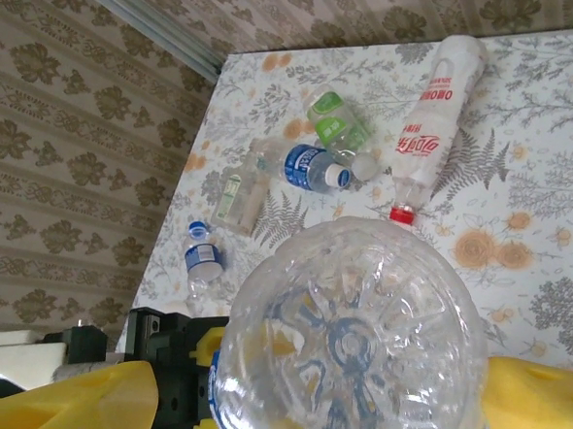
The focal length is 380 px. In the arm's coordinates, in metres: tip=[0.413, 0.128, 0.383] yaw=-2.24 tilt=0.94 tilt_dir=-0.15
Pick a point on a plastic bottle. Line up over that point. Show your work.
Plastic bottle: at (430, 128)
Where the gripper would land: (519, 364)
Gap right in the image ≈ -0.042 m
Gap up in the image ≈ 0.265 m
Image right, in the arm's axes = (cos(yaw), sin(yaw)) = (cos(-2.24), sin(-2.24)) = (-0.620, -0.784)
Image up, in the arm's axes = (-sin(yaw), cos(yaw)) = (0.784, -0.620)
Move = gap right × image right + gap up × image up = -0.042 × (-0.620, -0.784) + 0.265 × (0.784, -0.620) = (0.234, -0.131) m
Target = tip + move = (0.413, 0.128) + (0.234, -0.131) = (0.647, -0.003) m
Length of the move = √(0.234² + (-0.131)²) = 0.268 m
Lined up before moving (within 0.02 m)? 0.268 ≥ 0.02, so no
